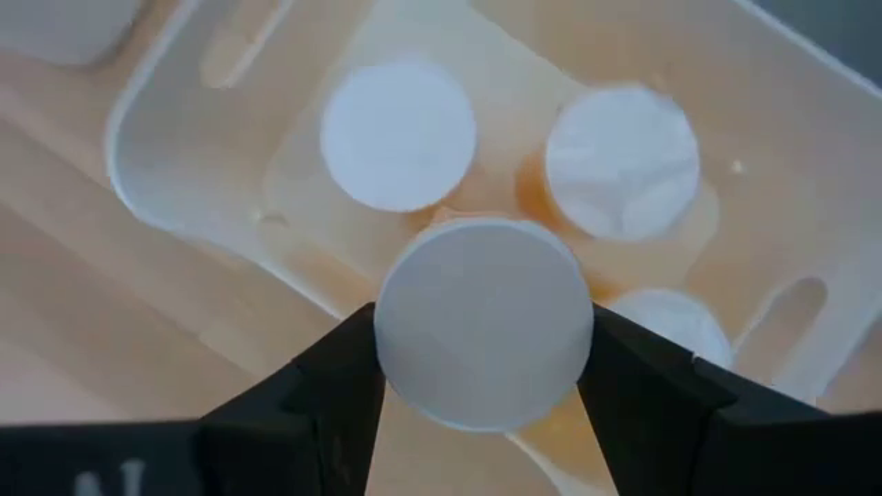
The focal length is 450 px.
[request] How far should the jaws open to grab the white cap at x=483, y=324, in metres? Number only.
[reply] 0.045
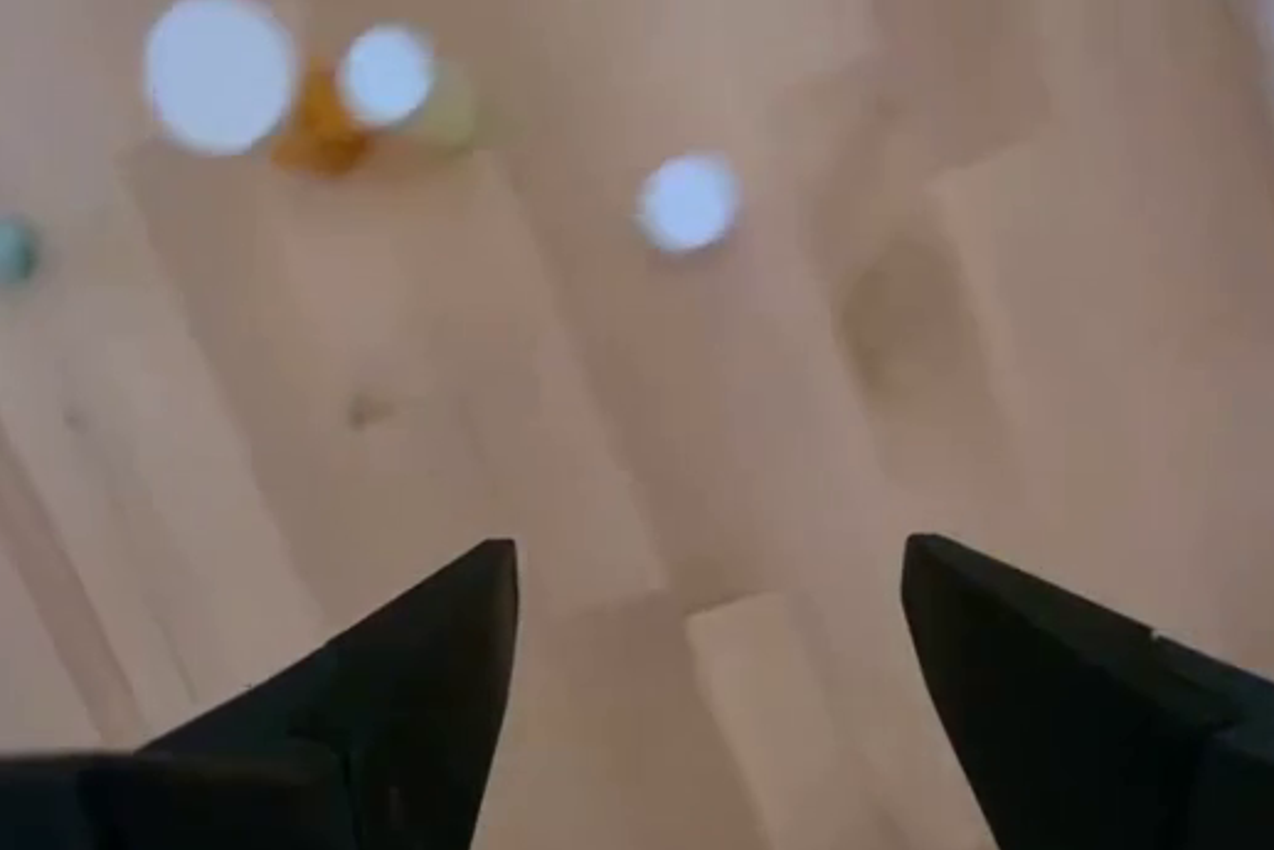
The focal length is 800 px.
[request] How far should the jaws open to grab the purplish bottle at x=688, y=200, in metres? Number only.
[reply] 0.028
